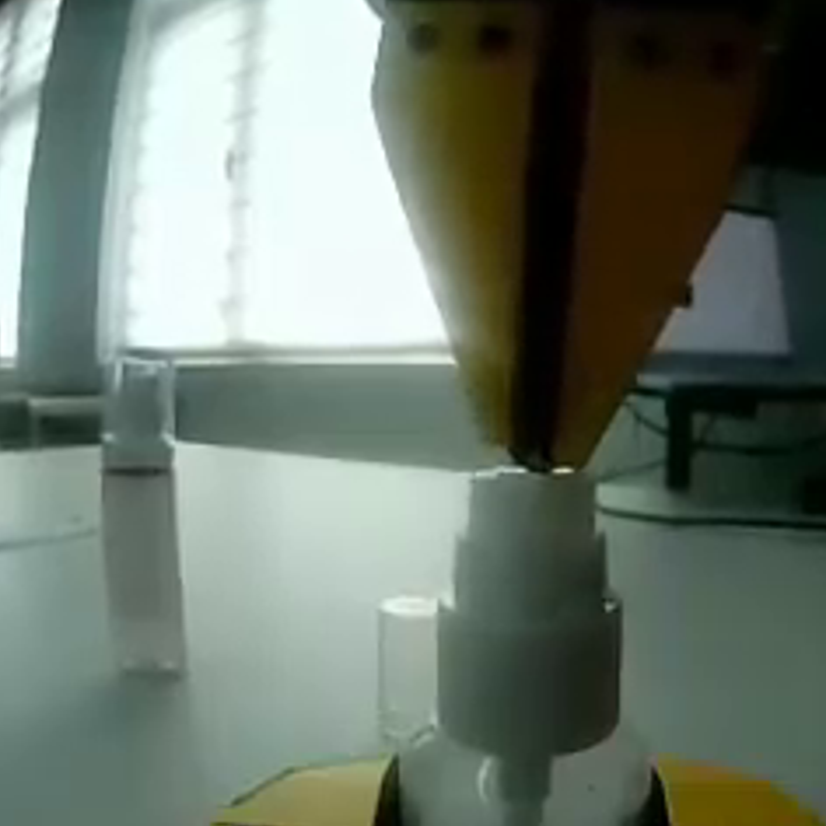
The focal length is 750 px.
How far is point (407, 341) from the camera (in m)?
1.587
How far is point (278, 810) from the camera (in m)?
0.087
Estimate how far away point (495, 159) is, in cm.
8.4
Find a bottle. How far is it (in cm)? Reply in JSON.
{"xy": [526, 785], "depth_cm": 8.2}
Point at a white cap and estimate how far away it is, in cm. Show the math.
Location: (526, 621)
Edge pixels: (530, 474), (530, 757)
Size in pixels = 757 − 474 = 283 px
True size ≈ 3.3 cm
Depth = focal length × true size / size in pixels = 750 × 3.3 / 283 = 8.7 cm
